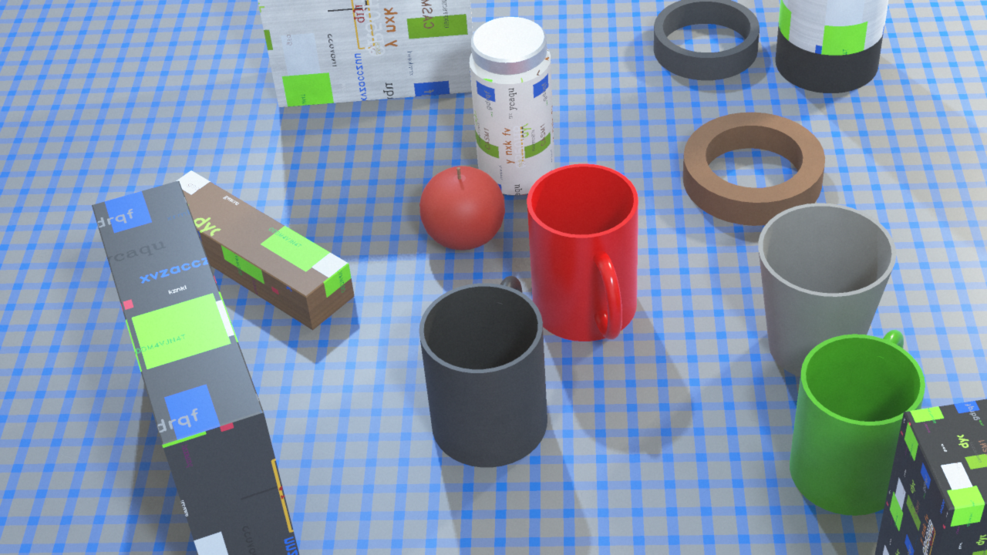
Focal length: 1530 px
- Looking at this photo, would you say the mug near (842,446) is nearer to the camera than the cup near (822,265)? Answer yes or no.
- Yes
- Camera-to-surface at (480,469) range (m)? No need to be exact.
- 1.03 m from the camera.
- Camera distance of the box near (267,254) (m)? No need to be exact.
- The camera is 1.14 m from the box near (267,254).
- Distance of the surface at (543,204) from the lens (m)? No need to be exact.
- About 1.09 m from the camera.
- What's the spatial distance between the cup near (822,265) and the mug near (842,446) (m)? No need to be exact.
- Close to 0.18 m.
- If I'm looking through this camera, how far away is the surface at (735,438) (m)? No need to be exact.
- About 1.03 m from the camera.
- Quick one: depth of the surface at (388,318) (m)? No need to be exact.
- Estimated at 1.13 m.
